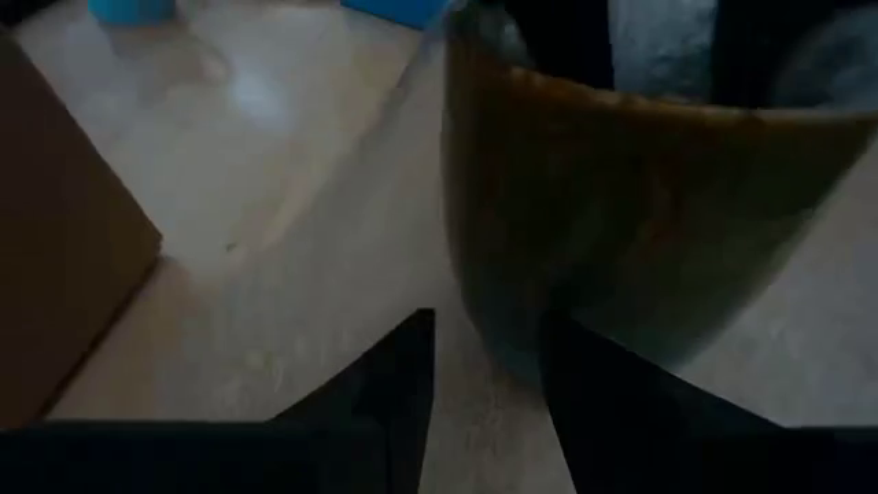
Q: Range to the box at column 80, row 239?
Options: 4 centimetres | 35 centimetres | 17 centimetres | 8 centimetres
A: 17 centimetres
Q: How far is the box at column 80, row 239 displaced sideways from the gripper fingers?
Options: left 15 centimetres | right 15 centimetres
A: left 15 centimetres
